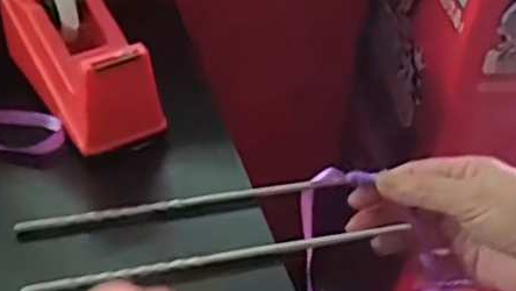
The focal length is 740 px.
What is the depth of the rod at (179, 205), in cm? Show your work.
Edges: (13, 229), (343, 180)
Actual span: about 20.3 cm
Apparent span = sqrt((343 - 13)^2 + (229 - 180)^2) = 334 px
Depth = focal length * actual span / apparent span = 740 * 20.3 / 334 = 45.0 cm
